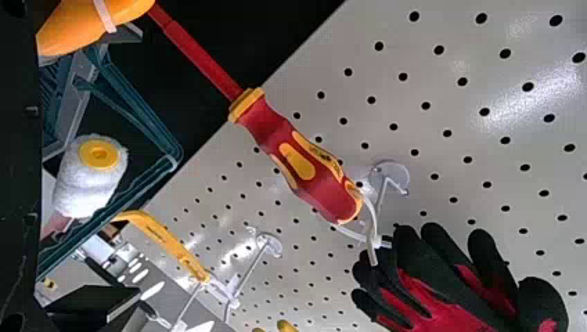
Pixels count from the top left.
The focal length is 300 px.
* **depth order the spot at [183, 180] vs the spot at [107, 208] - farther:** the spot at [183, 180]
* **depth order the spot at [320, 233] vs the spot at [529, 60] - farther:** the spot at [320, 233]
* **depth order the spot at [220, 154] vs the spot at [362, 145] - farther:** the spot at [220, 154]
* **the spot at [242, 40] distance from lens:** 29 centimeters
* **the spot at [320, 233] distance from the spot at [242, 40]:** 21 centimeters
